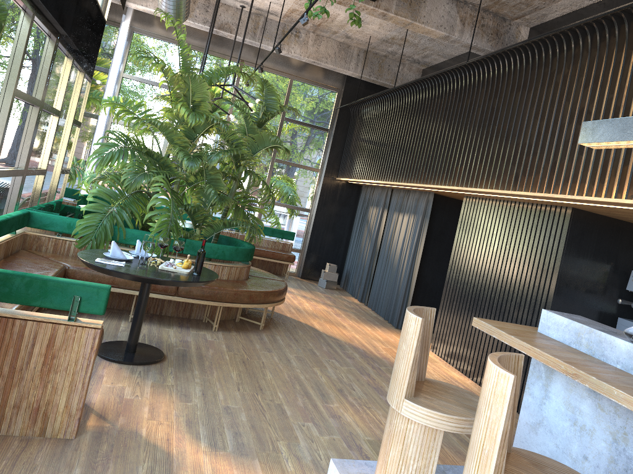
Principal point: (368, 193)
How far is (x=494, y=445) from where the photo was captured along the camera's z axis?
1.97 meters

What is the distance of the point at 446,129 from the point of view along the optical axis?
6870mm

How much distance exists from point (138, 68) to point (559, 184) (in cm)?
785

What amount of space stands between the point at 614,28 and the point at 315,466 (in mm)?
3925

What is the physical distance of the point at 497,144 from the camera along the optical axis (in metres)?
5.63

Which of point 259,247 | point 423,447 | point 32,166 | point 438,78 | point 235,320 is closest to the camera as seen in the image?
point 423,447

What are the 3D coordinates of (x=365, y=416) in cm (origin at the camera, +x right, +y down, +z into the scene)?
(-2, 175, 428)

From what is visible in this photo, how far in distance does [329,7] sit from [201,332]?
5.17 metres

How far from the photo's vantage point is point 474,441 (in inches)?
82.5

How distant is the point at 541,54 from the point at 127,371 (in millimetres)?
4530

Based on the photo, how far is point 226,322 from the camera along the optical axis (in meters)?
6.15

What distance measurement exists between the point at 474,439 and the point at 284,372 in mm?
3098

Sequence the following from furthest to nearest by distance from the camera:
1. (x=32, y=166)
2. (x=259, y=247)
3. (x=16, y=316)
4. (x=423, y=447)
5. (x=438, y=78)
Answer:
(x=259, y=247) > (x=438, y=78) > (x=32, y=166) > (x=16, y=316) > (x=423, y=447)

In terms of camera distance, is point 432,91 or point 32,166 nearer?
point 32,166

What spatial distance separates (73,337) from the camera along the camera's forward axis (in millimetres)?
2984

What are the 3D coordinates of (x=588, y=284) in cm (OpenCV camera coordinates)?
(210, 87, 526)

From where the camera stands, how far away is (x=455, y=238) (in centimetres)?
702

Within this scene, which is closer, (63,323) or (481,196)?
(63,323)

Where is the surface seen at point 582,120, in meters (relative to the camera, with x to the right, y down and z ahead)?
(1.79, -0.61, 4.60)

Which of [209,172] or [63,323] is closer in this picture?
[63,323]

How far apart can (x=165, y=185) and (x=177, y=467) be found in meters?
3.40

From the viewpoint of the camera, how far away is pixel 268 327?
6.35 m

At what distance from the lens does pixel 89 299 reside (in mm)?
3029
